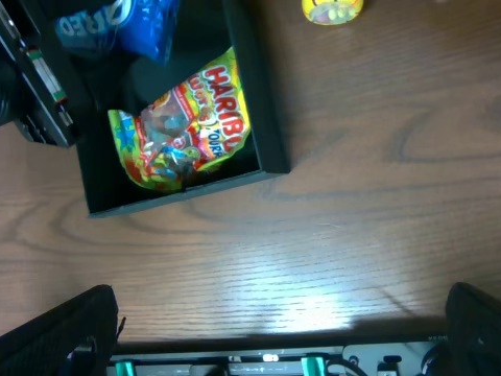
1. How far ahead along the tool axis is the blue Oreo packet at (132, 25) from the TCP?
Estimated 0.214 metres.
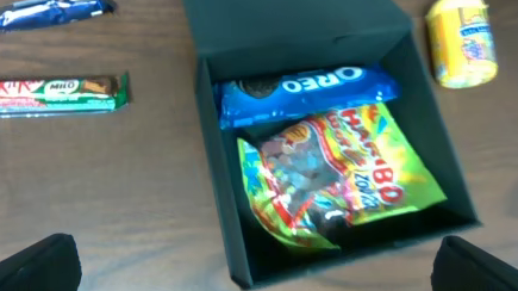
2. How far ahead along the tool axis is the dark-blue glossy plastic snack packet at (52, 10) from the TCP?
Estimated 0.291 metres.
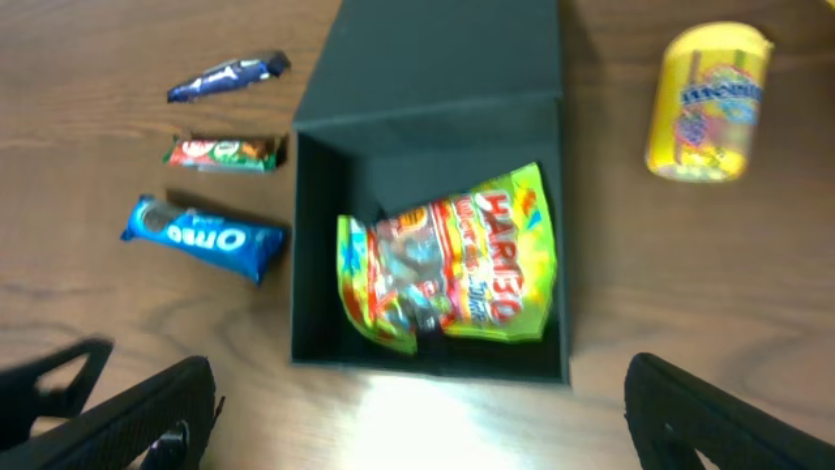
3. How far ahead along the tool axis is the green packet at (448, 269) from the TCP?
Estimated 0.216 metres.
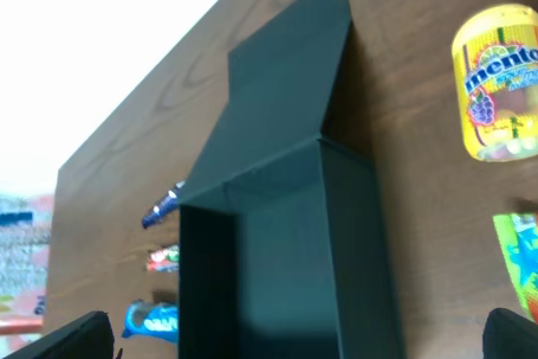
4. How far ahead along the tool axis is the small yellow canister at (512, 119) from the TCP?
Estimated 0.153 metres.
